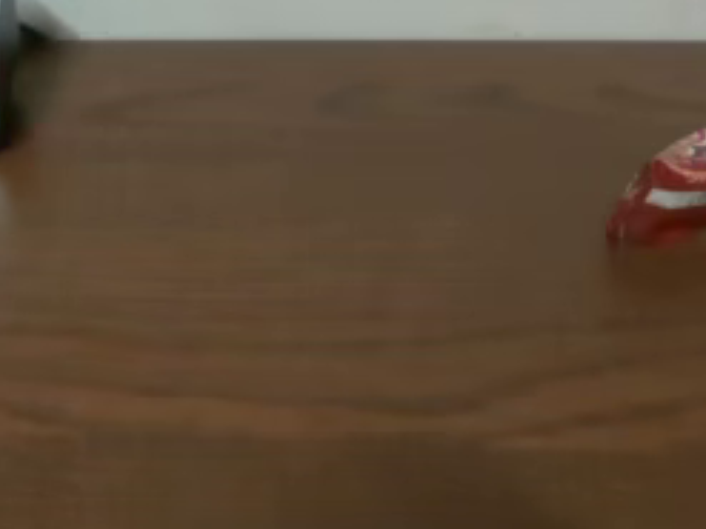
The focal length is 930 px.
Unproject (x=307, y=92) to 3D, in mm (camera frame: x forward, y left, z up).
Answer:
(543, 28, 102)

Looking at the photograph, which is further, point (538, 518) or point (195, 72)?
point (195, 72)

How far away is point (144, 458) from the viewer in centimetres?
31.5

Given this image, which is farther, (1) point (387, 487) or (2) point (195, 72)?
(2) point (195, 72)

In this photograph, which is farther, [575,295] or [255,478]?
[575,295]

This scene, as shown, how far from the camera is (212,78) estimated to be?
555 mm

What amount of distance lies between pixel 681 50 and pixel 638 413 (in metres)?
0.341

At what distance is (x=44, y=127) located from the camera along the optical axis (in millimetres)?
498

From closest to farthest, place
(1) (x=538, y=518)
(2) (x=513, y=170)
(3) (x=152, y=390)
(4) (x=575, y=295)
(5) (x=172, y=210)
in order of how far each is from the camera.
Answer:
1. (1) (x=538, y=518)
2. (3) (x=152, y=390)
3. (4) (x=575, y=295)
4. (5) (x=172, y=210)
5. (2) (x=513, y=170)

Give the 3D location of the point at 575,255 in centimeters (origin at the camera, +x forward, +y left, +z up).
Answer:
(41.9, -9.6, 0.5)

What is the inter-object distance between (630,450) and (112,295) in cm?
20.7

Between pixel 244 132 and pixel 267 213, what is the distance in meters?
0.083

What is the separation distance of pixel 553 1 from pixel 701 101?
0.380 ft

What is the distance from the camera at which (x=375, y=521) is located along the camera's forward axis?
30.1 centimetres

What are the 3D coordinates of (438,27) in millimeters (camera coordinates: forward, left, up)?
(606, -55, 156)

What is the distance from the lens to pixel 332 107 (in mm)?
527

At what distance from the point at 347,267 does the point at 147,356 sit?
9.8 cm

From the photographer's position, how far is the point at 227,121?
20.09 inches

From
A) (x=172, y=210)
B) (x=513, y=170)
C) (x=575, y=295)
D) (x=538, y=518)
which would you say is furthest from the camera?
(x=513, y=170)

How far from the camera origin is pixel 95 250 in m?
0.408

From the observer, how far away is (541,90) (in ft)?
1.819

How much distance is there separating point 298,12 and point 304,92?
81mm

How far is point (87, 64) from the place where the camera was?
22.27 inches
